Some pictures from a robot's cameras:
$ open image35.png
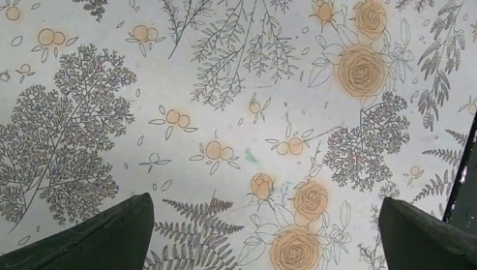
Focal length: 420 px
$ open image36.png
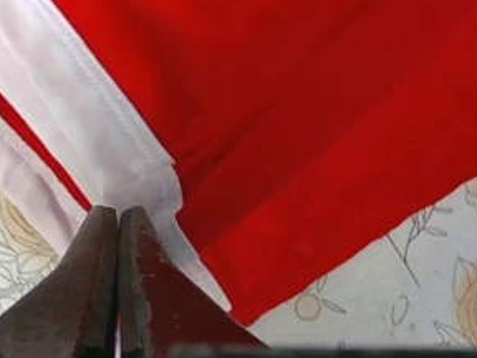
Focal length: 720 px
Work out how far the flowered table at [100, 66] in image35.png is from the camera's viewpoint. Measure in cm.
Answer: 29.1 cm
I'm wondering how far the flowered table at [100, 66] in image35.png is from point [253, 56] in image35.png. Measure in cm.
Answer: 10.5 cm
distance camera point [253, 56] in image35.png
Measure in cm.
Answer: 30.6 cm
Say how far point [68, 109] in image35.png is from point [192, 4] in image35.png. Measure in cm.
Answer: 11.1 cm
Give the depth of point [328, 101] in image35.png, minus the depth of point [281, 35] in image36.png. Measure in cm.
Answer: 6.6 cm
